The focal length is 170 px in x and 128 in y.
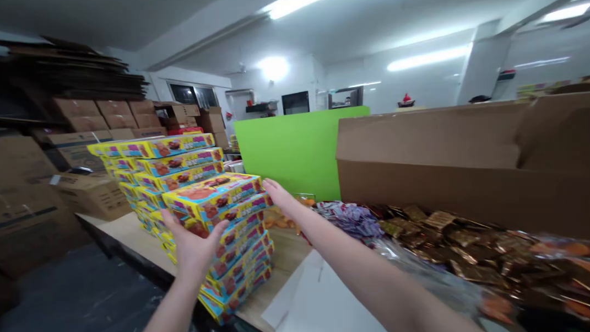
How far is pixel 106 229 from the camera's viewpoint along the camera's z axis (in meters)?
0.753

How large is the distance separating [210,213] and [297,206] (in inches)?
6.63

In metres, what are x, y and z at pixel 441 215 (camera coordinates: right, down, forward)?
(0.459, 0.214, 0.669)

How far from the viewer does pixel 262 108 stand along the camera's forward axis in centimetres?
407.5

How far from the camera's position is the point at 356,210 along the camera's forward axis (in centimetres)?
78.5

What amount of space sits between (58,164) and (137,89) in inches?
56.83

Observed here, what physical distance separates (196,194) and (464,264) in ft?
2.407

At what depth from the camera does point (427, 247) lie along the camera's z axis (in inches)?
24.72

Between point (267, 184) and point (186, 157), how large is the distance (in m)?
0.222

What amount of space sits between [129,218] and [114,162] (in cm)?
72.0

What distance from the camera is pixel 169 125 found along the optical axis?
2.190m

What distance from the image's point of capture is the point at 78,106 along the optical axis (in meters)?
1.376

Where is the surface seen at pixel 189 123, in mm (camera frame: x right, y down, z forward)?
(-1600, -852, 2379)

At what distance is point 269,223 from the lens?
775mm

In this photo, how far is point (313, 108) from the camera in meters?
4.217

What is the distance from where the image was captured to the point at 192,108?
2253 millimetres

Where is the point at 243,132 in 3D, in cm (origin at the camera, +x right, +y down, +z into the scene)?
(-25.7, -21.6, 82.2)

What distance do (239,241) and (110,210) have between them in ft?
3.314
